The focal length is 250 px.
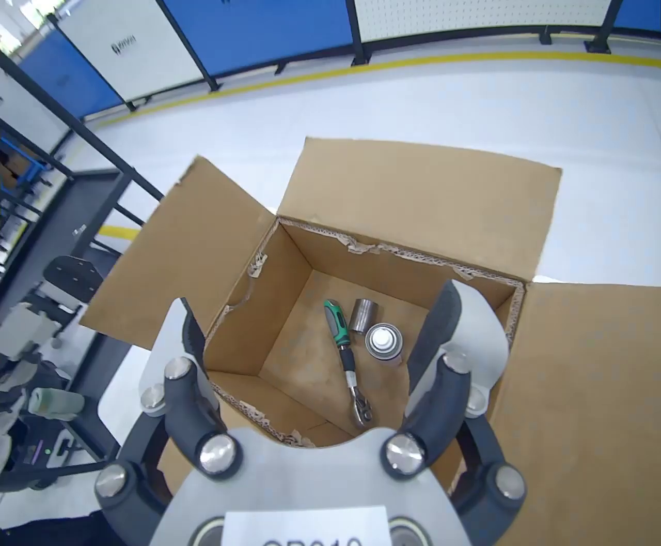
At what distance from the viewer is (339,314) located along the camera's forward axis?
16.06 inches

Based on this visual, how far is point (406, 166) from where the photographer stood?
0.978 ft

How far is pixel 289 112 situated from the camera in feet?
5.890

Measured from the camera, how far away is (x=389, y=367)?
37.9cm

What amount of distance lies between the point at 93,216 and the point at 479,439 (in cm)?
77.0

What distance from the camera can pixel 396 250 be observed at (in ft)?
0.930

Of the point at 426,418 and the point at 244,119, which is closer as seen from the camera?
the point at 426,418

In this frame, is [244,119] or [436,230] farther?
[244,119]

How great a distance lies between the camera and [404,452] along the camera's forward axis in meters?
0.061

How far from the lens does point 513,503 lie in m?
0.063

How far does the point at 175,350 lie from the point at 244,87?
8.933 feet

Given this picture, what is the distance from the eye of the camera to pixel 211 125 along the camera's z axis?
2.033 meters

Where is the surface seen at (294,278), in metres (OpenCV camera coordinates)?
(-0.043, 0.010, 0.442)

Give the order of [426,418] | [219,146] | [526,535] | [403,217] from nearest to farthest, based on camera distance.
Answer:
[426,418] < [526,535] < [403,217] < [219,146]

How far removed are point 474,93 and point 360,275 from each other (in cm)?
166.9

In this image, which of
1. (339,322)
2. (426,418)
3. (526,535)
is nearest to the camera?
(426,418)

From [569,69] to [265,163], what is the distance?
6.270 ft

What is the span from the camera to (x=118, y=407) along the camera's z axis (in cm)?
49.7

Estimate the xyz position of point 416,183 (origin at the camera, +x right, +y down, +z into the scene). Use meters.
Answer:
(0.117, -0.106, 0.289)

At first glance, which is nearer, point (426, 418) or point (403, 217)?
point (426, 418)

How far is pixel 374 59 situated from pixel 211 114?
1406 millimetres

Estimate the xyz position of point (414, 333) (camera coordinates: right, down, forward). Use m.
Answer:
(0.150, 0.094, 0.387)

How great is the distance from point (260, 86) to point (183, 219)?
239.0 cm
